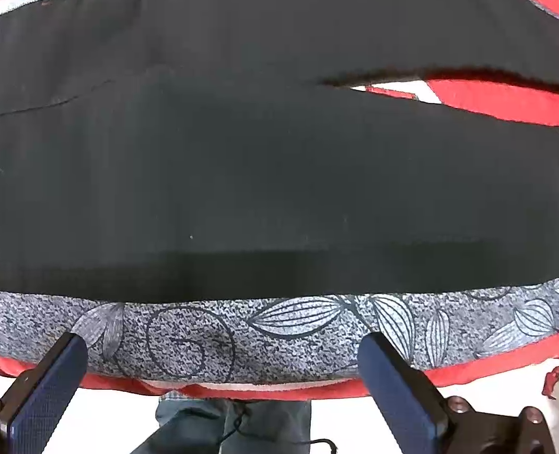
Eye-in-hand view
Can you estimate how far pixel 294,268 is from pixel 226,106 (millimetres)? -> In the real scene, pixel 226,106 and pixel 294,268 are separated by 82 millimeters, point to point.
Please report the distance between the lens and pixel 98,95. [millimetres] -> Pixel 98,95 sits 145 millimeters from the camera.
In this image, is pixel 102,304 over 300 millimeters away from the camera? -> Nope
